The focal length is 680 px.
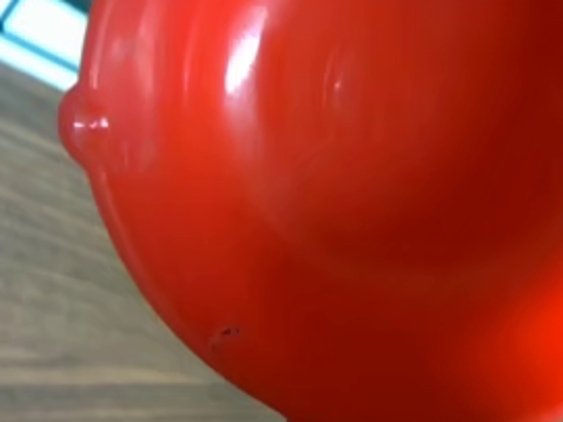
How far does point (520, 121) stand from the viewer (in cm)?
9.1

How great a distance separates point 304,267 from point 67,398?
0.245 metres

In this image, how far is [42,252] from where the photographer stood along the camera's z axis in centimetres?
27.0

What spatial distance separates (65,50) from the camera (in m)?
0.220

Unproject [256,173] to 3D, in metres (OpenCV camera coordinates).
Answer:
(-0.003, -0.005, 0.094)

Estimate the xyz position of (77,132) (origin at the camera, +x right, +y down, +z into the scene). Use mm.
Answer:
(-21, -8, 76)

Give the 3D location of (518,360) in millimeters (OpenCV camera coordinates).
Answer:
(29, 19, 80)

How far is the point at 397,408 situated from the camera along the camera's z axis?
0.076 meters

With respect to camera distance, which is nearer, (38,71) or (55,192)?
(38,71)

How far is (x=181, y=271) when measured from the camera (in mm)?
82

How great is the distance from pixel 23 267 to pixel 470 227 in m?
0.212

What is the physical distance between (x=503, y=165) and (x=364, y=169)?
2.0 centimetres

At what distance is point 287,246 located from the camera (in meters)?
0.094

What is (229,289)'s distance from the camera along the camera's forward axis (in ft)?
0.277

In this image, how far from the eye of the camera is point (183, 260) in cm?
8.3

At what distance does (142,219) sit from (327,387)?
0.028 m

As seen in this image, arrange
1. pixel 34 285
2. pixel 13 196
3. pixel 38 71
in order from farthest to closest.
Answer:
pixel 34 285 → pixel 13 196 → pixel 38 71

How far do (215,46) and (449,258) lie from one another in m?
0.042

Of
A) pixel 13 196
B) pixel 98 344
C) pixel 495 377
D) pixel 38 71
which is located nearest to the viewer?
pixel 495 377

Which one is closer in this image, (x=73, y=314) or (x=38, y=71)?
(x=38, y=71)

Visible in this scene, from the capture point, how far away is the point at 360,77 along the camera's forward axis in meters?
0.095

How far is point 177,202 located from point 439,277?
0.036 metres

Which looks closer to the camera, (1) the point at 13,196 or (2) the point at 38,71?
(2) the point at 38,71
